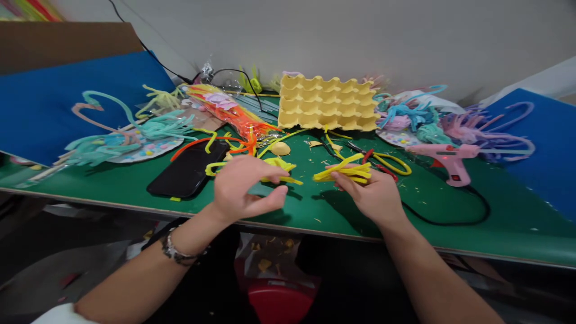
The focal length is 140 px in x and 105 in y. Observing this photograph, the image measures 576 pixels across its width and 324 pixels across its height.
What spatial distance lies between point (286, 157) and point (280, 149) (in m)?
0.026

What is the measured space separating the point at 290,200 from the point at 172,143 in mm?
300

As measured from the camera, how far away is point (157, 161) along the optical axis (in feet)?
0.923

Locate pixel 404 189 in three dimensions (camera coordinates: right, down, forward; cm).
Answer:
(22.4, 6.8, 26.4)

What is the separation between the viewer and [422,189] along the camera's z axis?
27.9 cm

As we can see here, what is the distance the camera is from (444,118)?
1.262 feet

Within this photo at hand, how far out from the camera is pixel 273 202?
0.428 ft

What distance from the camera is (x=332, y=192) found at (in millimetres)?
255

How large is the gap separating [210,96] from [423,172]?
1.841 feet

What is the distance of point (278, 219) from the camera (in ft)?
0.713

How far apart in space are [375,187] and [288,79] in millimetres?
425

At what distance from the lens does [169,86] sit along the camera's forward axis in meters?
0.432

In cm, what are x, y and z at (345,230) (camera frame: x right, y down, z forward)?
(9.2, 13.6, 21.3)

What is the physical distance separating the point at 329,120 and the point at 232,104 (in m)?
0.255

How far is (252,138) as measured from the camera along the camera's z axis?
30.6 cm

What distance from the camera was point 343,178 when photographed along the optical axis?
18.8cm

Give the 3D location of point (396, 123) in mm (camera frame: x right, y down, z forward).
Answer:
(294, -130, 370)
